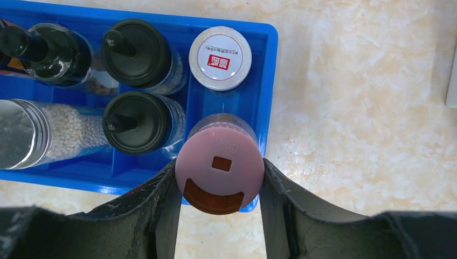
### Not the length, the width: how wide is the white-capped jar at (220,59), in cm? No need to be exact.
That'd be about 6 cm.

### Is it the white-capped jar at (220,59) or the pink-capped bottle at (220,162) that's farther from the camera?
Probably the white-capped jar.

